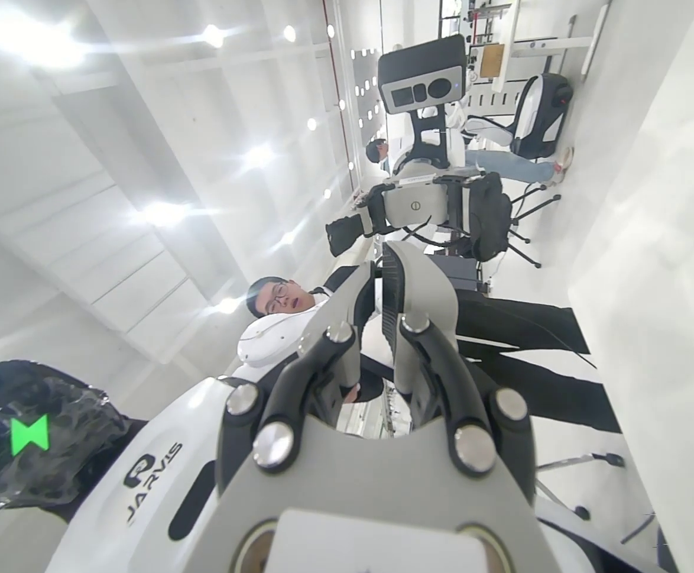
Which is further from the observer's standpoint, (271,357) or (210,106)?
(210,106)

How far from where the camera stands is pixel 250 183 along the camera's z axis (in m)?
3.892

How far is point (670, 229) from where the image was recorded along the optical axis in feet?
0.763

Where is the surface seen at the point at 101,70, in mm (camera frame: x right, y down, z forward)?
(-2250, -2017, 2507)

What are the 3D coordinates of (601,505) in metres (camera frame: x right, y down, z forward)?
(1.248, 1.063, 1.264)

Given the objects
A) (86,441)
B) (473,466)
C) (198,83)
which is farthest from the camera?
(198,83)

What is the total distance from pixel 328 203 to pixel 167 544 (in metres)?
5.470

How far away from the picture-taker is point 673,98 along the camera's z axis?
230 mm

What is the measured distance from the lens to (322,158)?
5.011 metres

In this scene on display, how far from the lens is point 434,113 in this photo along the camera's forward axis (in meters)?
0.237

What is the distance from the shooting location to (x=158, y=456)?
1.244 ft

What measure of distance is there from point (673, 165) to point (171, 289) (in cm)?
385.9

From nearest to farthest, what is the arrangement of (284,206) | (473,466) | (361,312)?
1. (473,466)
2. (361,312)
3. (284,206)

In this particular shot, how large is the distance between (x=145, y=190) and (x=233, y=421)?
3783 millimetres

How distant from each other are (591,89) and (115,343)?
4.664 metres

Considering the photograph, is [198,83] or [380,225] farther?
[198,83]

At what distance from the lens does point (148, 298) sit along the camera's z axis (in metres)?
3.143

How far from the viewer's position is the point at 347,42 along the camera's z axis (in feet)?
15.996

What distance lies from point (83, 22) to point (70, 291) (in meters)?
2.342

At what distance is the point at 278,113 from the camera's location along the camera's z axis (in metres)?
4.002

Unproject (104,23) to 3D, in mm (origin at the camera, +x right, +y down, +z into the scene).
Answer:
(-2173, -2386, 2391)

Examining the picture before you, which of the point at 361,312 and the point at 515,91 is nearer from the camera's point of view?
the point at 361,312

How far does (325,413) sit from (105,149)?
3722mm
